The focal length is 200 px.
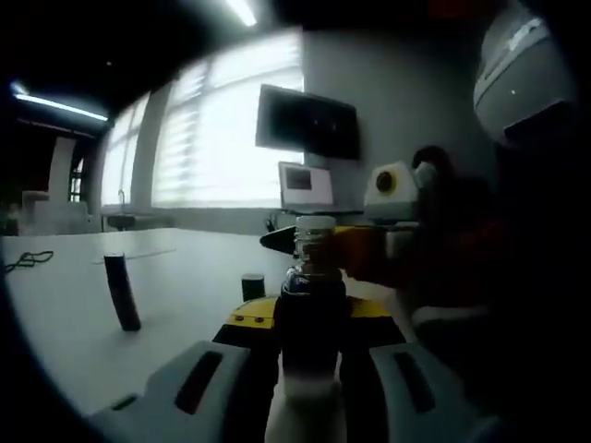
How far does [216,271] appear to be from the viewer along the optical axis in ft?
1.255

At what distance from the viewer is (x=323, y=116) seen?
40.89 inches

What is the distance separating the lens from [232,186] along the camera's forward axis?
1477mm

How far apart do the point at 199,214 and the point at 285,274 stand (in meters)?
1.448

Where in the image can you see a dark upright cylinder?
(122, 292)

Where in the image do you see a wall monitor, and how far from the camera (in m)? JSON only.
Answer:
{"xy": [307, 122], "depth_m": 1.004}

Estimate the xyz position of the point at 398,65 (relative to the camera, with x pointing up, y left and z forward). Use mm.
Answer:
(1215, -785, 1102)

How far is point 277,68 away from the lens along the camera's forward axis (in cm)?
139.8

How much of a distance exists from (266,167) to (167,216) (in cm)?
120.7

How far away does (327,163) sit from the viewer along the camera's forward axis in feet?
4.075

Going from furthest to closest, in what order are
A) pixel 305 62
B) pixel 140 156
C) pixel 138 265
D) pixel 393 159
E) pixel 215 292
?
pixel 140 156 > pixel 305 62 > pixel 393 159 > pixel 138 265 > pixel 215 292

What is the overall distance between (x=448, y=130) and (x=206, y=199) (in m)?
2.001

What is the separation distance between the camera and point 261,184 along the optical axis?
1.416 metres

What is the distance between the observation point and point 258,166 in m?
1.425

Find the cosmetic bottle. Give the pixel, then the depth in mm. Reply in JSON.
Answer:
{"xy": [310, 309], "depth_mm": 87}

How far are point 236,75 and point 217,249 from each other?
179.4cm

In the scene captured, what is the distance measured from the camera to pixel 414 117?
1.088 m

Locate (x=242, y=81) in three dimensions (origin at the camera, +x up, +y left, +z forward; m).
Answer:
(1.262, 0.567, 1.493)

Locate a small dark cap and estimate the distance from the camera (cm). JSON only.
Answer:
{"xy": [252, 286], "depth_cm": 25.1}

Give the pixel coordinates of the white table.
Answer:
(65, 313)

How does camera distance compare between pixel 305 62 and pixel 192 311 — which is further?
pixel 305 62

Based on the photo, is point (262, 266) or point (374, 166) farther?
point (374, 166)
